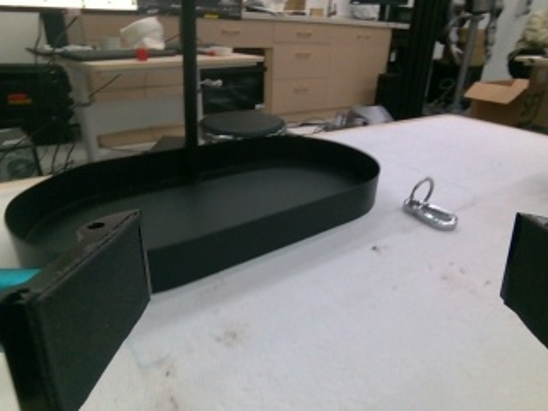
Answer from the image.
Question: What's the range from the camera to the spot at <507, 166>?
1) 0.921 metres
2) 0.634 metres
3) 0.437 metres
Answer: 3

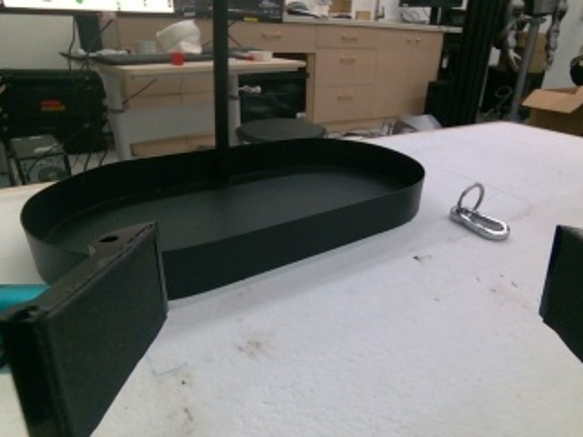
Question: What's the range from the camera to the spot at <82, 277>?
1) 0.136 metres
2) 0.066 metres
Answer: 2

